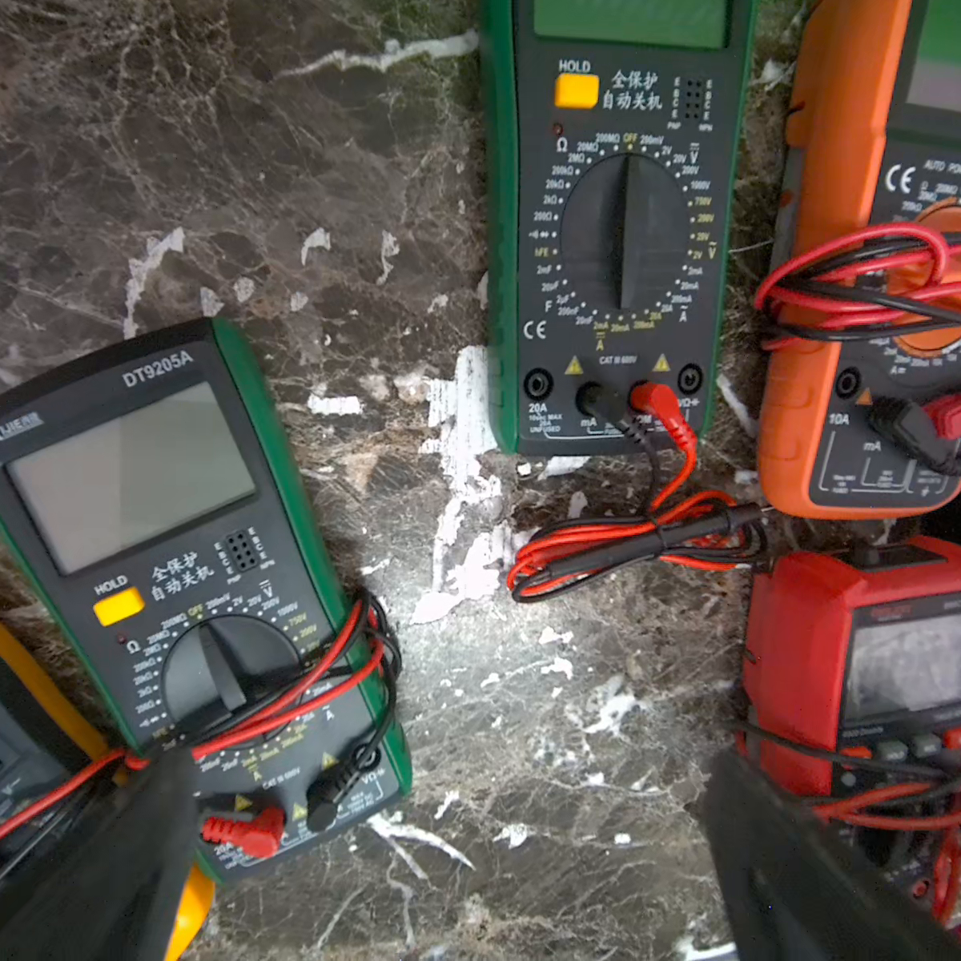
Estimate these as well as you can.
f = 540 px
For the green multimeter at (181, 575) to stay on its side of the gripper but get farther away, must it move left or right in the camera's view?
Left.
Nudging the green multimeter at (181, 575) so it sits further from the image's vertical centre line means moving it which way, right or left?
Left.
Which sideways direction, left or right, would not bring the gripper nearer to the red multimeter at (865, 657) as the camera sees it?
Left.
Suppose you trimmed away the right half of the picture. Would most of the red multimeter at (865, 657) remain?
No.
